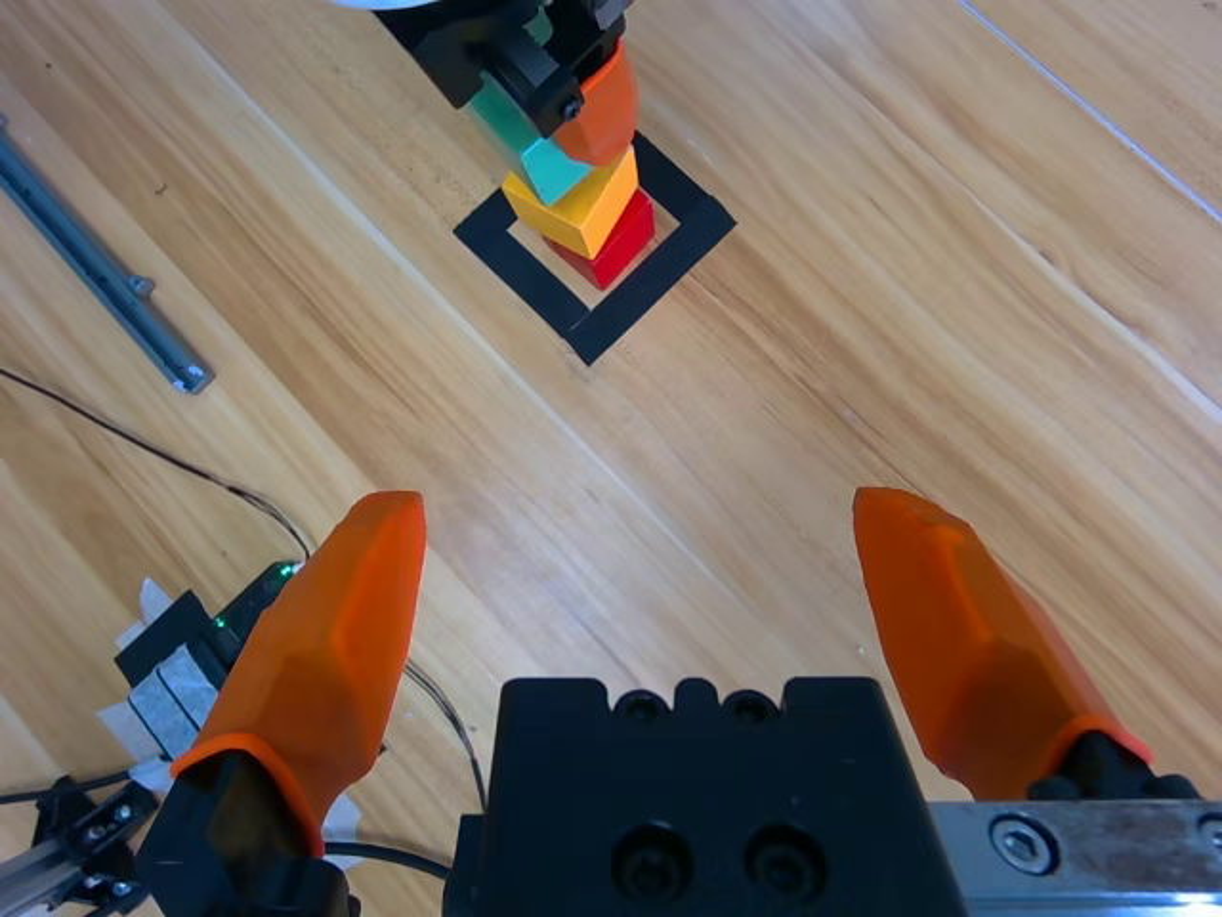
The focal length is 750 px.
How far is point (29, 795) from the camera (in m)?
0.38
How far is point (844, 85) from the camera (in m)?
0.37
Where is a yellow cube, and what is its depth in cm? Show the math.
Position in the image: (583, 218)
Edges: (524, 222), (630, 198)
Span in the image = sqrt((630 - 524)**2 + (222 - 198)**2) = 109 px
Real span ~ 4.7 cm
Distance = focal length * real span / span in the image = 750 * 4.7 / 109 = 32.3 cm
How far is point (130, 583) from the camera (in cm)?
38.9
